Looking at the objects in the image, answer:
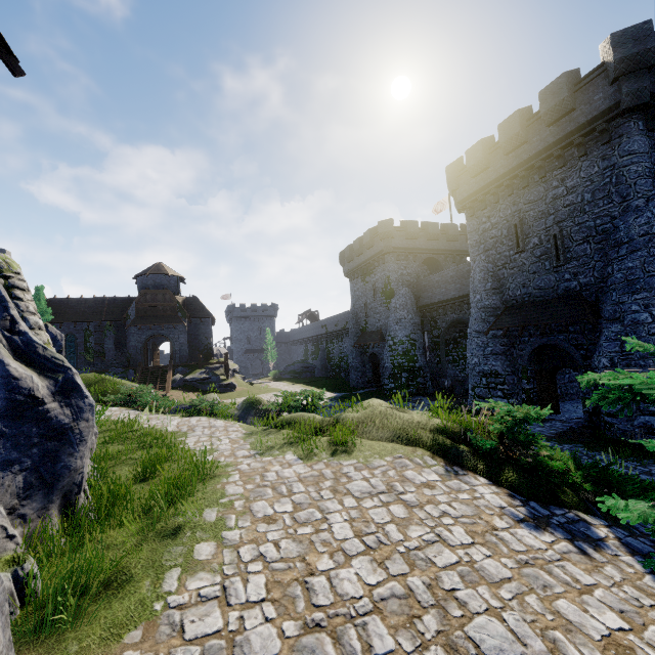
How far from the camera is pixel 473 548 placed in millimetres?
4266

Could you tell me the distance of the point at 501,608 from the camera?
3383mm

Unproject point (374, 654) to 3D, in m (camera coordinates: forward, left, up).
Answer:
(2.90, -0.41, -2.90)

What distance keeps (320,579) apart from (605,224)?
62.1ft

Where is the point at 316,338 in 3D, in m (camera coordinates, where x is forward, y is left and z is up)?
(63.69, 2.09, -2.09)

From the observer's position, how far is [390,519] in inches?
189

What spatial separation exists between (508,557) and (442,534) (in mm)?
796

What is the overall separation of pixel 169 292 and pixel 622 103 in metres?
41.1

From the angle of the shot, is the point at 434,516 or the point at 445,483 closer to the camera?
the point at 434,516

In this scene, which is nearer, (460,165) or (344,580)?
(344,580)

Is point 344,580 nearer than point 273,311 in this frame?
Yes

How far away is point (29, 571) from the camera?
10.0 feet

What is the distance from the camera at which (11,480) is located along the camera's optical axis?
3.52 metres

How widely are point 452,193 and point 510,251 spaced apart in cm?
656

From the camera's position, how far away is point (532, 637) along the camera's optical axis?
3.10m

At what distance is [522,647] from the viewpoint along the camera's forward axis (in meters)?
3.00

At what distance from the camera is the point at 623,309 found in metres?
14.0

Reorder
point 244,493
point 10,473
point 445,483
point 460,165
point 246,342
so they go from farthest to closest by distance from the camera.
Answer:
1. point 246,342
2. point 460,165
3. point 445,483
4. point 244,493
5. point 10,473

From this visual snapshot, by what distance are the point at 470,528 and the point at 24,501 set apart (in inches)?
218

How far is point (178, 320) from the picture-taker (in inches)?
1543

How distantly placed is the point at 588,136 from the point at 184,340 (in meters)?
39.7

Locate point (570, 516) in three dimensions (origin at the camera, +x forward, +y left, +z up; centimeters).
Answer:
(536, -397, -309)

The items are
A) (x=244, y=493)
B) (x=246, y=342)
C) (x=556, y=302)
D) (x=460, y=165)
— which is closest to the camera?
(x=244, y=493)
